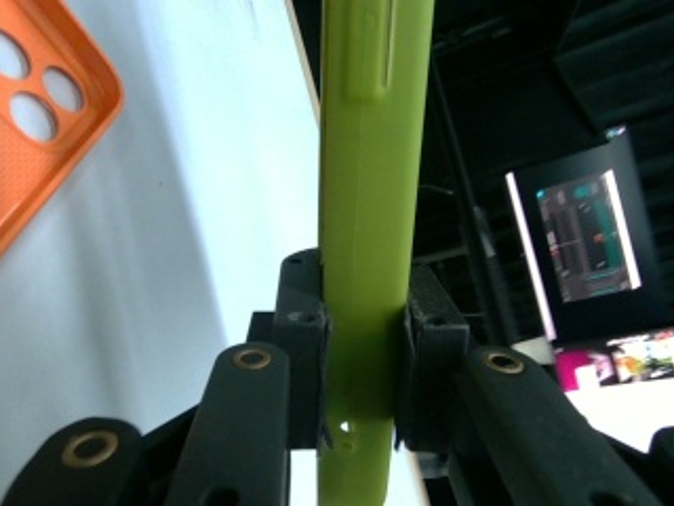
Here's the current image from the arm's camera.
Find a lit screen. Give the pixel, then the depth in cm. [588, 224], 139 cm
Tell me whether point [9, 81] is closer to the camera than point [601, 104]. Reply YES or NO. YES
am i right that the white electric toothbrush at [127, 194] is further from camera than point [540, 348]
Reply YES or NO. I don't see the white electric toothbrush anywhere in the frame.
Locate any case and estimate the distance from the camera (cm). [369, 190], 7 cm
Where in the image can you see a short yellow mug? No short yellow mug in view, so I can't say.
